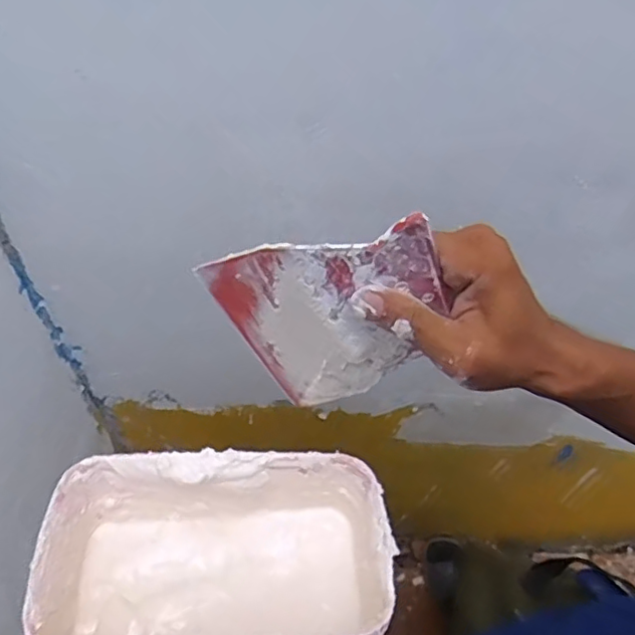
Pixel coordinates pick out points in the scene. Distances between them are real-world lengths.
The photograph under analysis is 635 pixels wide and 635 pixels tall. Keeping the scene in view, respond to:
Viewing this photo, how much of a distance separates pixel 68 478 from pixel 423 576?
1210 millimetres

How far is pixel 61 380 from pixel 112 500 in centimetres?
38.2

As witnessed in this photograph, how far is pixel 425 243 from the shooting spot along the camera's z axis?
27.0 centimetres

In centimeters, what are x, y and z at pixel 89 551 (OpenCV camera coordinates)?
(-14.3, 14.7, 38.9)

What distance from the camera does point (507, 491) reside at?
1154 mm

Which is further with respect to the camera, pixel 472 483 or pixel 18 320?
pixel 472 483

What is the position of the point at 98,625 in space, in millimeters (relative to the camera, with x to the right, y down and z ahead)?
(-128, 181, 364)

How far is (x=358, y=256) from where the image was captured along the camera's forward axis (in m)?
0.273

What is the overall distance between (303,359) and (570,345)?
5.61 inches

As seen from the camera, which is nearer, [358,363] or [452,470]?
[358,363]

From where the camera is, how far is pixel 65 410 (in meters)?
0.732

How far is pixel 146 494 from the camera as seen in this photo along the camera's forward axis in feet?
1.273

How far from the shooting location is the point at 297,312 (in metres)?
0.299

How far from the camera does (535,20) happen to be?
41.2cm

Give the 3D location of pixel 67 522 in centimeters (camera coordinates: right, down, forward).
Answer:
(-14.4, 11.8, 35.7)

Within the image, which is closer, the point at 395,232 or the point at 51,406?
the point at 395,232

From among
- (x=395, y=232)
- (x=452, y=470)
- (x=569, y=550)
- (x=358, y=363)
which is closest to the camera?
(x=395, y=232)

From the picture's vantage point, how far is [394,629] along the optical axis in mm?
1322

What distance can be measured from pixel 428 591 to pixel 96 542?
1166 millimetres

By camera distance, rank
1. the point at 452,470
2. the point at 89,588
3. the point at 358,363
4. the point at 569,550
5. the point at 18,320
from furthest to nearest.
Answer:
the point at 569,550, the point at 452,470, the point at 18,320, the point at 89,588, the point at 358,363

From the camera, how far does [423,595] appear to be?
1.379 m

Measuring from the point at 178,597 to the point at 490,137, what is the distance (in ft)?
1.380

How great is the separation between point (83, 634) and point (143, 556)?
2.04 inches
